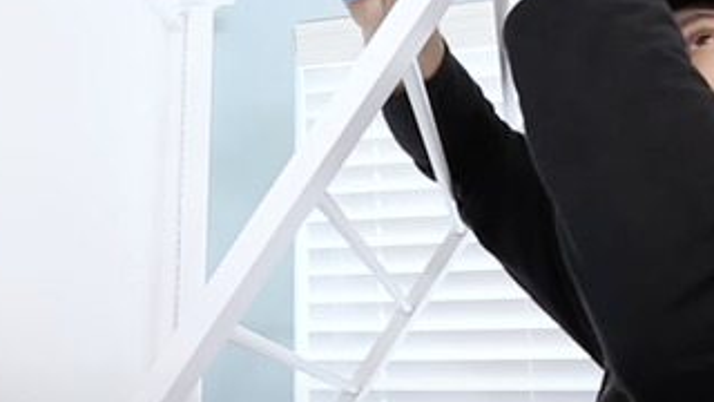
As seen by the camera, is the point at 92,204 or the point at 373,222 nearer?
the point at 92,204

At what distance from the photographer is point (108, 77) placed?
130cm

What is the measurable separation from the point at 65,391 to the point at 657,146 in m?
0.89

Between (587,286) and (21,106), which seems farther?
(21,106)

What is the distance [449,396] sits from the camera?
152 cm

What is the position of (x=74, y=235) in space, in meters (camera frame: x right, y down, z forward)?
(-0.40, 0.05, 1.17)

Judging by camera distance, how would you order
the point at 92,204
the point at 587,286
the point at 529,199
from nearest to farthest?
the point at 587,286, the point at 529,199, the point at 92,204

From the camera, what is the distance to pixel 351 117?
2.06ft

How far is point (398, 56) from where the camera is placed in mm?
632

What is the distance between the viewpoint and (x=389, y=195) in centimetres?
162

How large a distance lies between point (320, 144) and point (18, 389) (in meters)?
0.60

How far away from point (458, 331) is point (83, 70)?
0.78 metres

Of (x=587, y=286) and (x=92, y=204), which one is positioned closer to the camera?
(x=587, y=286)

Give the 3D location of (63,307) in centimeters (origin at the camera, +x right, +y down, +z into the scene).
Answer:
(-40, 15, 113)

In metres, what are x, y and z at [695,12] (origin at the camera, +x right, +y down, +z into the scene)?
(0.30, -0.17, 0.83)

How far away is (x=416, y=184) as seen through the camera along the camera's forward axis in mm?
1612

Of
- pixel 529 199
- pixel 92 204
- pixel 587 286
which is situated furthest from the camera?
pixel 92 204

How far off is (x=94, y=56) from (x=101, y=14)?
8 cm

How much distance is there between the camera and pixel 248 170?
164 cm

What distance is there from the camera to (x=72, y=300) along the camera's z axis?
45.5 inches

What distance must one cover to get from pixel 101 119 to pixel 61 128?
0.45ft

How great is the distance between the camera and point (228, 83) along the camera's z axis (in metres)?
1.68

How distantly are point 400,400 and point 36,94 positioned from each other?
82 cm
